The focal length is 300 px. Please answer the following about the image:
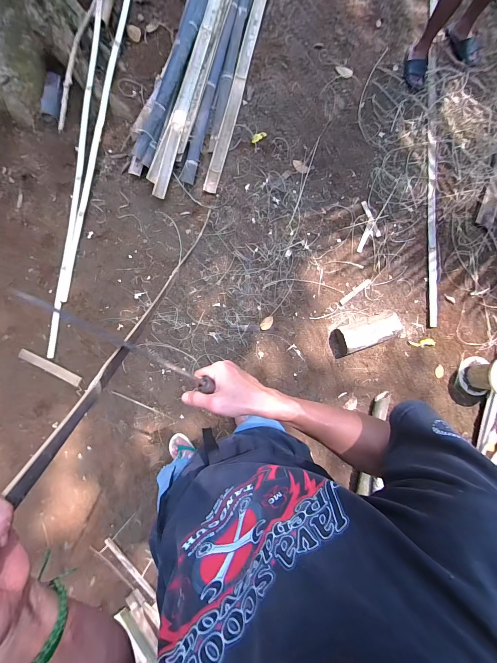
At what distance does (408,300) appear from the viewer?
1.542 m

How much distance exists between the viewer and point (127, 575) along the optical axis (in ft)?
4.340

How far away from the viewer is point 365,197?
5.217ft

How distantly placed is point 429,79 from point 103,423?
253.9 cm

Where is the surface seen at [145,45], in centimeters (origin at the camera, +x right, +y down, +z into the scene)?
(-54.0, -150.4, 159.0)

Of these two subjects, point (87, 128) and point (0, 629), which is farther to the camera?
point (87, 128)

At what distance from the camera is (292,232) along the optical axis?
5.050ft

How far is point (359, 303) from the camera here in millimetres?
1537

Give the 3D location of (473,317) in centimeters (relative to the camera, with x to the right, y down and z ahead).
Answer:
(115.8, -7.3, 151.5)

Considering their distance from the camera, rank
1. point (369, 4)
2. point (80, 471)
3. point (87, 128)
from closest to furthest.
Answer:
1. point (80, 471)
2. point (87, 128)
3. point (369, 4)

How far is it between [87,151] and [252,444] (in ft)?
5.584

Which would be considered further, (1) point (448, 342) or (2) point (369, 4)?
(2) point (369, 4)

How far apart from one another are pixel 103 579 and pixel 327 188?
7.126 ft

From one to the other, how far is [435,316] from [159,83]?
1.838 m

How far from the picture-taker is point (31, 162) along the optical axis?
158.0cm

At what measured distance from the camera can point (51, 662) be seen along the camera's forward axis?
0.253 m

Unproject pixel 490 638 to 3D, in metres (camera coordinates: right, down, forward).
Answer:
(0.133, 0.168, 0.160)

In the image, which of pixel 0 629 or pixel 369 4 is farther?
pixel 369 4

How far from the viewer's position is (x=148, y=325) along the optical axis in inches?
57.69

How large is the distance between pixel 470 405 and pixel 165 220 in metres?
1.758

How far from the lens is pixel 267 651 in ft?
0.653

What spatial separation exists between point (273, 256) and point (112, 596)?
1728 millimetres

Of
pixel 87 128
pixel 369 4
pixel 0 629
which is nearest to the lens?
pixel 0 629
